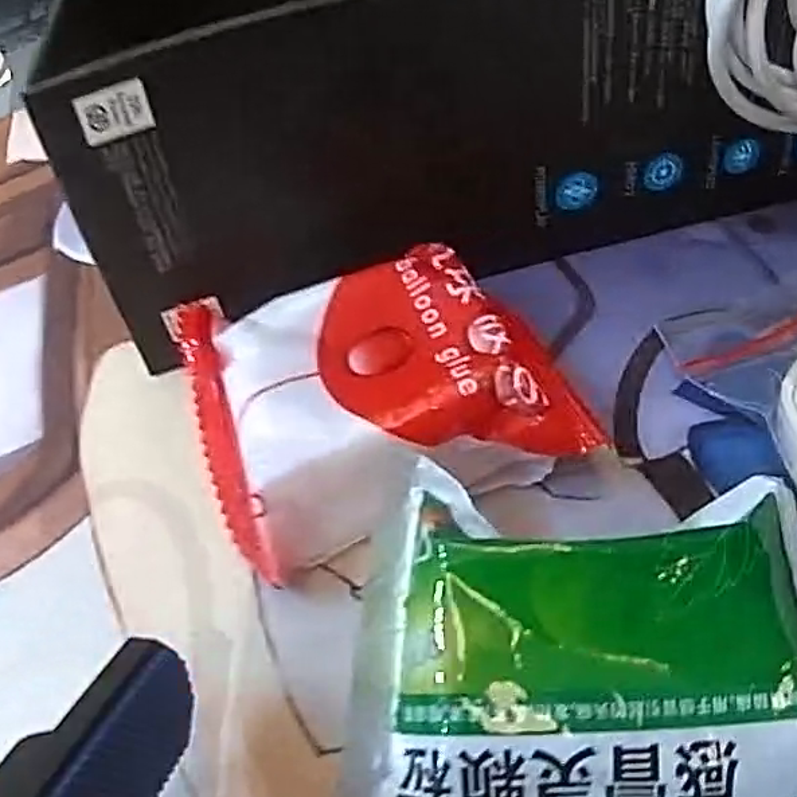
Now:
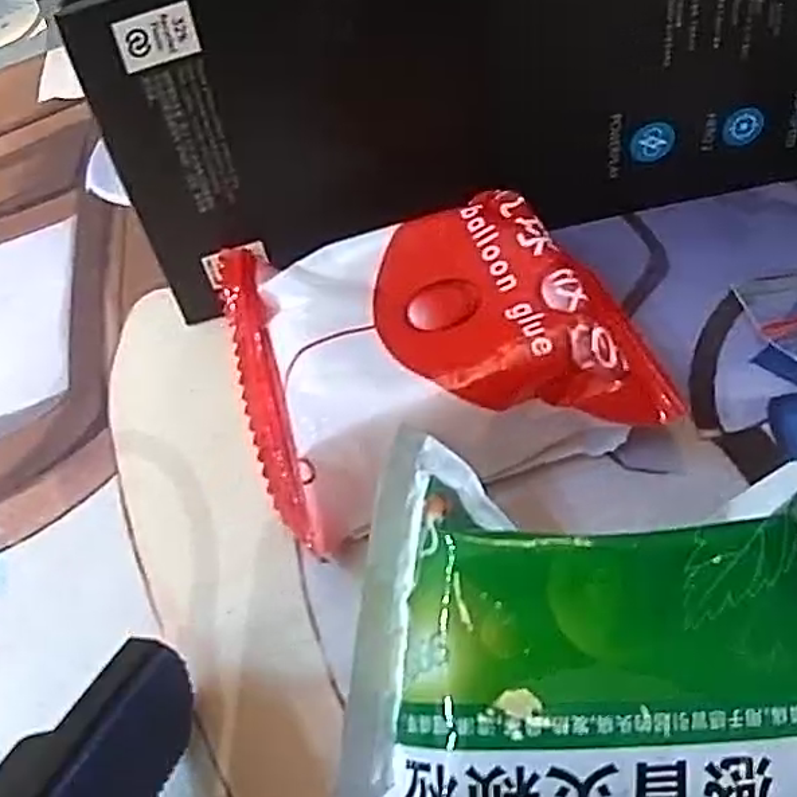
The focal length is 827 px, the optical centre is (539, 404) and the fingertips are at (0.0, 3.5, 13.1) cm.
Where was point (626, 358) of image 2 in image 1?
[547, 395]
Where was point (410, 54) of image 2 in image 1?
[347, 122]
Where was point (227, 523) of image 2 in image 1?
[211, 547]
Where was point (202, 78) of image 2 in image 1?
[157, 149]
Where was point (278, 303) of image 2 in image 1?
[232, 353]
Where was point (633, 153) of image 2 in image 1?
[559, 203]
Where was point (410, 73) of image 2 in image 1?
[348, 138]
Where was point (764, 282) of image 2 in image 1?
[684, 319]
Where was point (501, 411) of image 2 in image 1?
[434, 447]
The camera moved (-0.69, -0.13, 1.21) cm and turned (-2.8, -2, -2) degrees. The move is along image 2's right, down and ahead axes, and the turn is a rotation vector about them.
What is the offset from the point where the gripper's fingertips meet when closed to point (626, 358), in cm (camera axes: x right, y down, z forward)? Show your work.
Match in image 1: (547, 395)
Lens distortion: small
Without the rotation = (547, 395) rotated by (2.8, 2, 2) degrees = (577, 355)
Shift in x = 577 − 626 = -49 px
Pixels from centre = 577 − 539 = 38 px
Depth = (focal length × move right − pixels from centre × move ahead) ÷ shift = (827 × (-0.69) − 38 × 1.21) ÷ (-49) = (-570.63 − 45.98) ÷ (-49) = -616.61 ÷ (-49) = 12.6 cm
Right of the camera = (x − centre x) × depth ÷ focal length = (626 − 539) × 12.6 ÷ 827 = 1.3 cm
Down from the camera = (y − centre y) × depth ÷ focal length = (358 − 404) × 12.6 ÷ 827 = -0.7 cm
From the fingertips = (right, down, depth) − fingertips = (1.3, -0.7, 12.6) − (0.0, 3.5, 13.1) = (1.3, -4.2, -0.5) cm
Between the fingers? no
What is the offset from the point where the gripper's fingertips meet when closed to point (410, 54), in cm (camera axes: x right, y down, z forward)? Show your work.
Match in image 1: (347, 122)
Lens distortion: too large to triangulate
Estimated depth ≈ 12.9 cm
Right of the camera ≈ -2.2 cm
Down from the camera ≈ -5.9 cm
From the fingertips = (right, down, depth) − fingertips = (-2.2, -5.9, 12.9) − (0.0, 3.5, 13.1) = (-2.2, -9.4, -0.2) cm
Between the fingers? no
